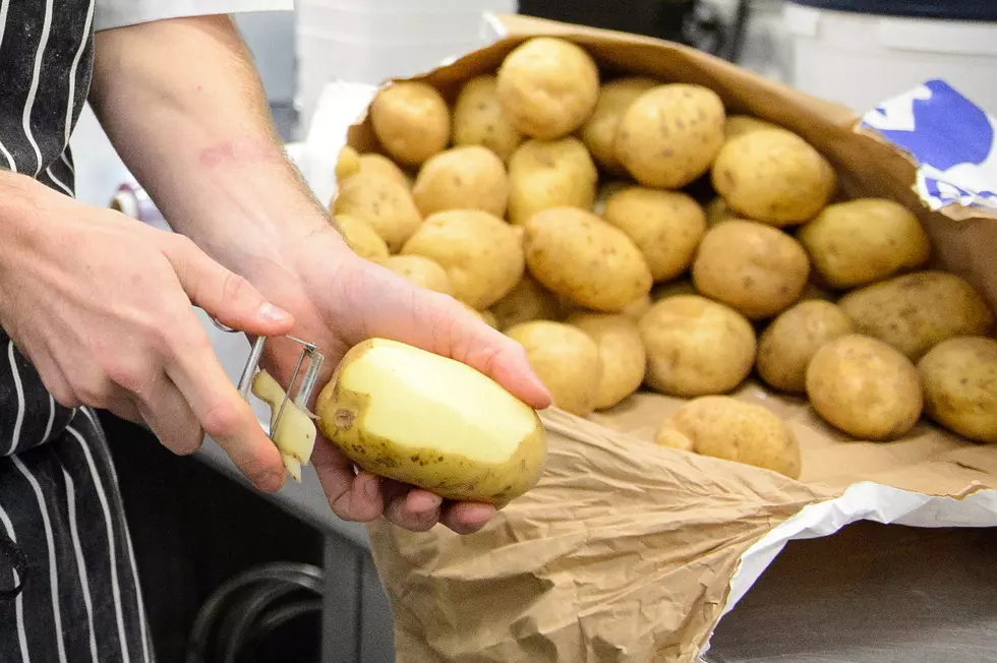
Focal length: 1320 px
The estimated depth of the spot at (965, 507) from the camera is 744 mm.
The camera depth at the spot at (64, 329) is 557 mm.
Ranking the vegetable peeler and the unpeeled potato seen at (737, 433) by depth, the farther comes out as the unpeeled potato.
The estimated depth of the spot at (149, 273) from the camera is 549 mm.
The distance between the lens and the peeled potato seen at (432, 424) is 634 mm.
